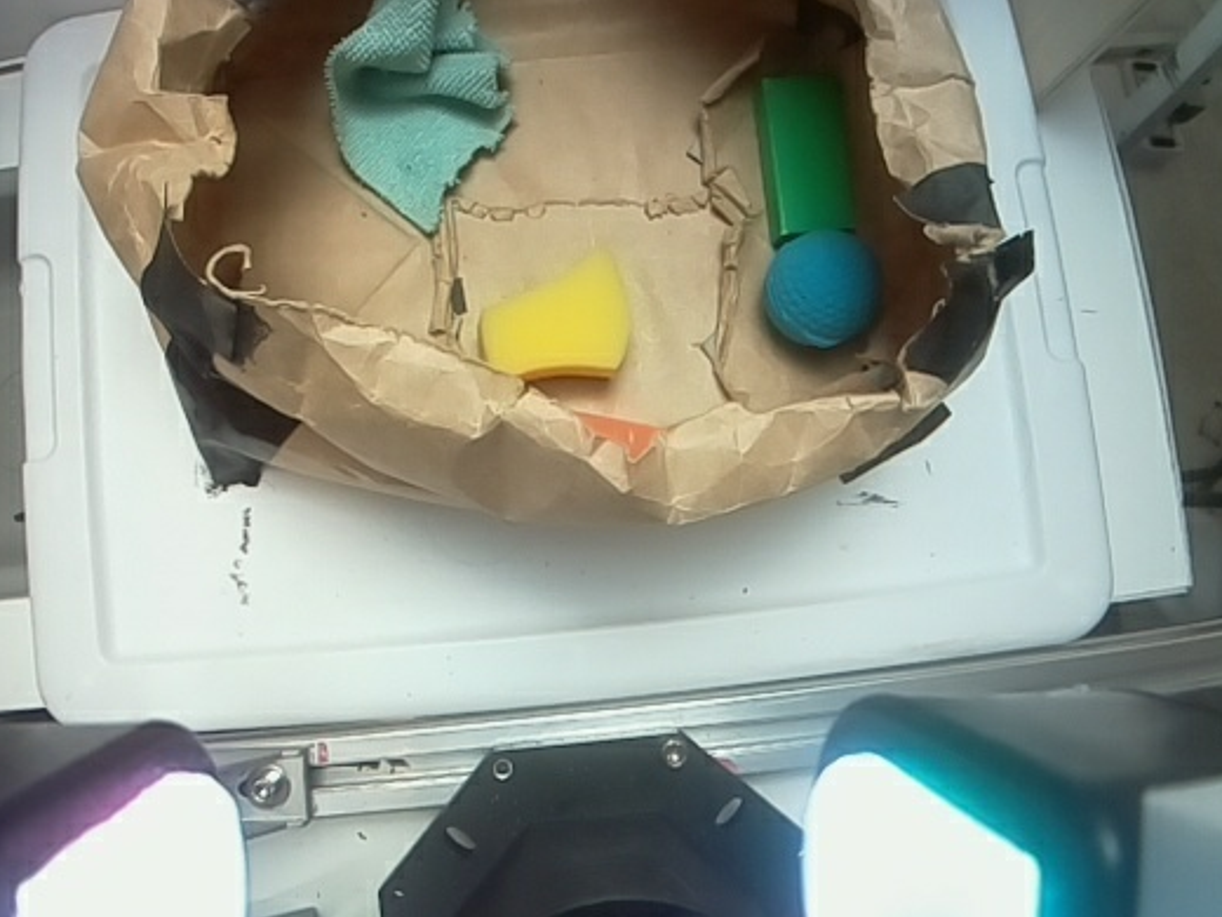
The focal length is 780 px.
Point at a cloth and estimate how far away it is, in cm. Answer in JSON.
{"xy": [421, 74], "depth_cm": 29.2}
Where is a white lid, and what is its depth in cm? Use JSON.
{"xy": [560, 591], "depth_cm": 29.9}
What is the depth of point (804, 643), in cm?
29.5
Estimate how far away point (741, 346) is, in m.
0.298
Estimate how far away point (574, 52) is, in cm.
30.9
